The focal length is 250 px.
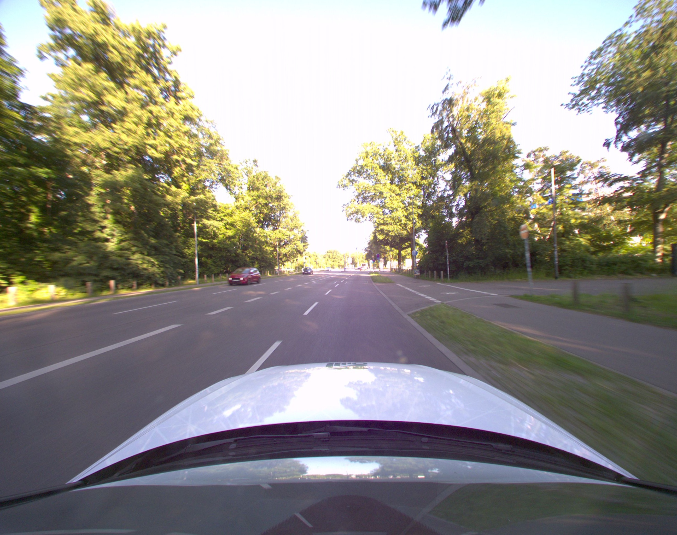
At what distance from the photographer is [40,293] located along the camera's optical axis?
13.9 metres

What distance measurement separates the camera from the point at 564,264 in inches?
755

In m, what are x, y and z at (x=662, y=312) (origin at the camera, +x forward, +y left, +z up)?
(6.72, -8.47, -1.21)

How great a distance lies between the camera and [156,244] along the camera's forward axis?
20.2 metres

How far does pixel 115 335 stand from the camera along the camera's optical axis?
5.74 metres

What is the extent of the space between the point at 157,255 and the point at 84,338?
63.1ft

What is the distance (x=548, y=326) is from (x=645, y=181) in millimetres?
29953

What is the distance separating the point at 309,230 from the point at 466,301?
51.7m

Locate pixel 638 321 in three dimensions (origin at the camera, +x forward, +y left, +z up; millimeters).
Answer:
(6028, -7030, -1314)

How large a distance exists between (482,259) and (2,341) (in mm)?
23965

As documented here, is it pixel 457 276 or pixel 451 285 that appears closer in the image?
pixel 451 285

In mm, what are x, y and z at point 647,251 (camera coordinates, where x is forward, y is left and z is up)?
(19985, -23995, 1161)

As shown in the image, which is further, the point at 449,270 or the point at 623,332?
the point at 449,270

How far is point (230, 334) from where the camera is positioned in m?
5.86

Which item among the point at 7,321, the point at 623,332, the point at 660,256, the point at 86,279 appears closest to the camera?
the point at 623,332

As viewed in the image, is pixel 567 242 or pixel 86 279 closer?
pixel 86 279

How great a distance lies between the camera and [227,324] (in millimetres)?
6774

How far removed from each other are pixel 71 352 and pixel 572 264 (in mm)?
26594

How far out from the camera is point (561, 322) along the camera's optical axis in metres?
6.25

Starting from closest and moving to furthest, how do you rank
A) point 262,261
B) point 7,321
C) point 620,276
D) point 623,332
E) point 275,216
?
point 623,332 < point 7,321 < point 620,276 < point 262,261 < point 275,216

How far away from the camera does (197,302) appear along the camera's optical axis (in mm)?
11098

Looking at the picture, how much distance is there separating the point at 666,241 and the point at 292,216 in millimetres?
51654

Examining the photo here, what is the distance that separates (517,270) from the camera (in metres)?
21.3
